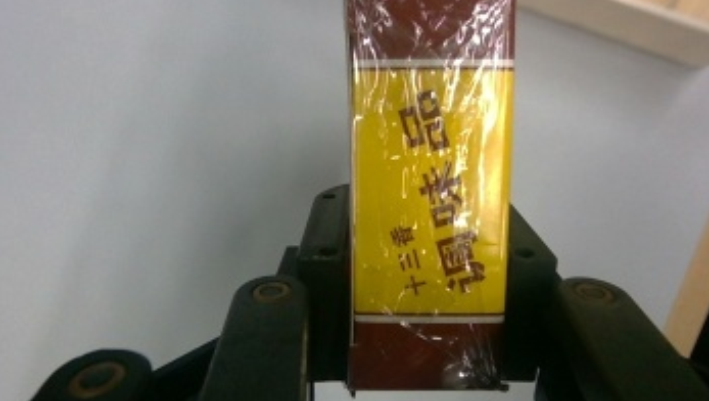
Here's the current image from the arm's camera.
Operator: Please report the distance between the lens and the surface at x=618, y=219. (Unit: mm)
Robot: 239 millimeters
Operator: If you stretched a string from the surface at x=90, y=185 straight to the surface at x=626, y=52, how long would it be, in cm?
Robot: 30.5 centimeters
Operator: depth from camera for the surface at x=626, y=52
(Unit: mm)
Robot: 237 millimeters
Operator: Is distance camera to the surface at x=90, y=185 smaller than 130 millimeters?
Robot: no
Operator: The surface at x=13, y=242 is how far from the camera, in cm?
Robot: 25.3 centimeters
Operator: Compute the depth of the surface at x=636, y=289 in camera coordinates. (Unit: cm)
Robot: 24.0 centimeters
